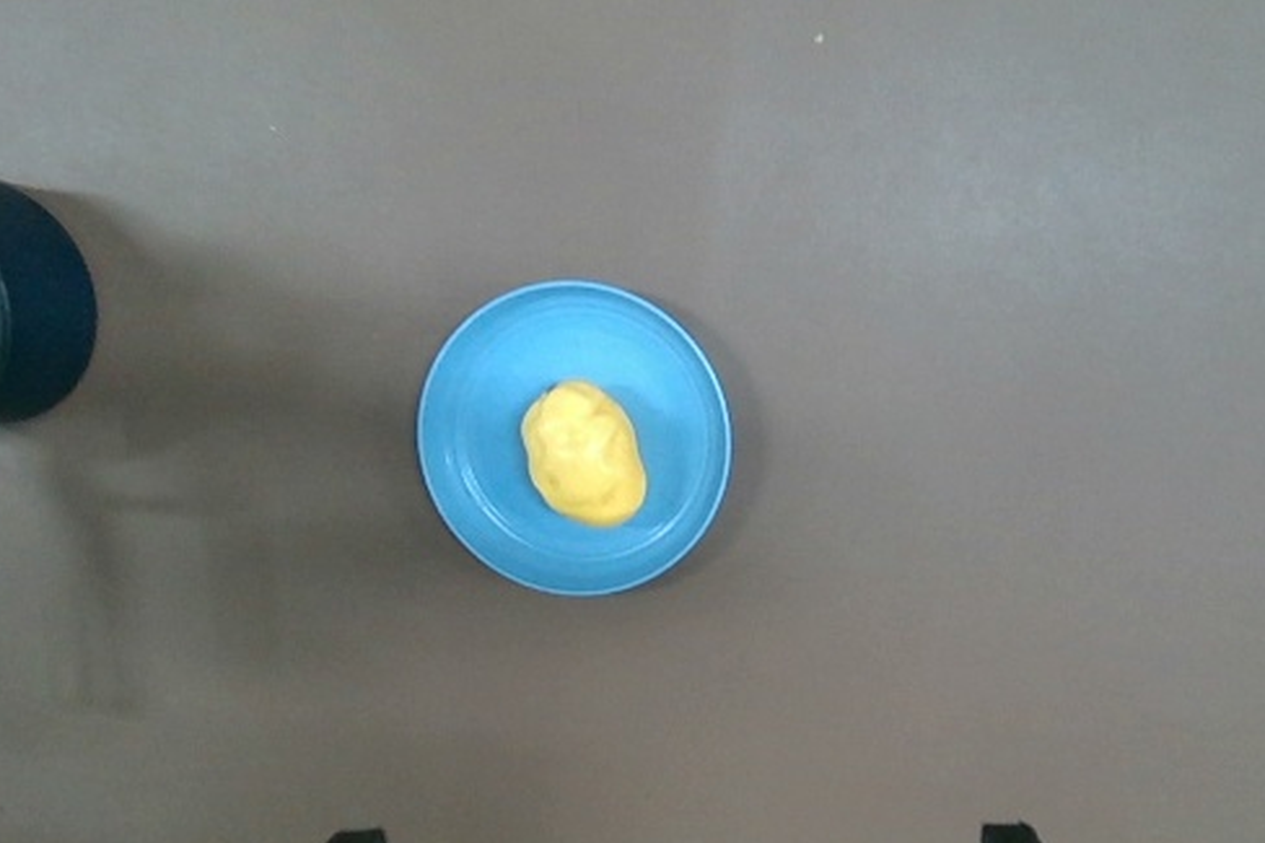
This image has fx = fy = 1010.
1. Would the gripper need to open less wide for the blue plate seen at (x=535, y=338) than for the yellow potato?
no
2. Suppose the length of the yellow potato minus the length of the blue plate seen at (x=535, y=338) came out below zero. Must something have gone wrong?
no
